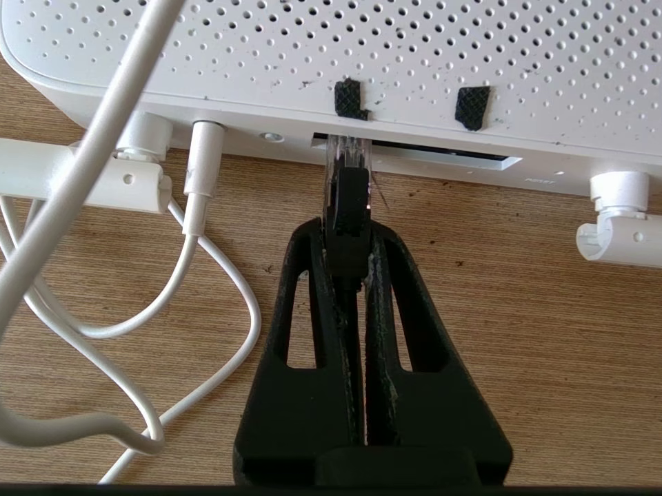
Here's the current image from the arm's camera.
**What's the range from the camera to the router seen at (347,55)? Measure in inches.**
approximately 5.0 inches

**How far does point (223,415) lie from the point of view of this shot? Measure in inches.**
approximately 6.0 inches

**Compute the depth of point (625,49) in camera coordinates. Measure in inches.**
approximately 5.2 inches

**how far between the router seen at (347,55) and point (269,249)
Measure in inches.**
approximately 2.8 inches

**What's the distance from my viewpoint to point (266,32)? Measure in inches.**
approximately 4.9 inches

**Find the distance between point (150,286) and the camera. Measure in inches.**
approximately 6.1 inches

